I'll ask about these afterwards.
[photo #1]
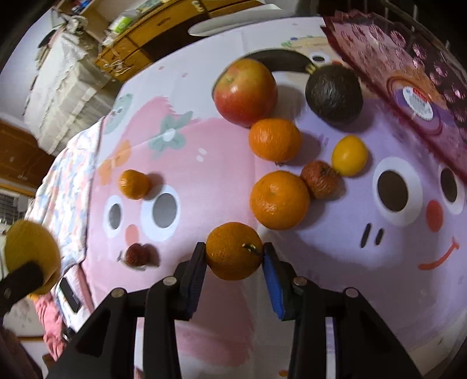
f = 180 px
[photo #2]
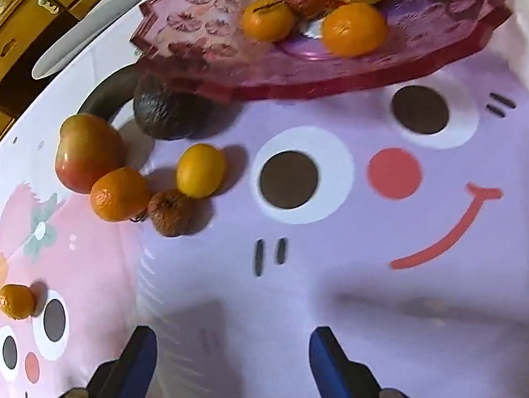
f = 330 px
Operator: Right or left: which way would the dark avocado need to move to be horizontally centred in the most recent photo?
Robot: right
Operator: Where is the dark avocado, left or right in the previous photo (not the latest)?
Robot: right
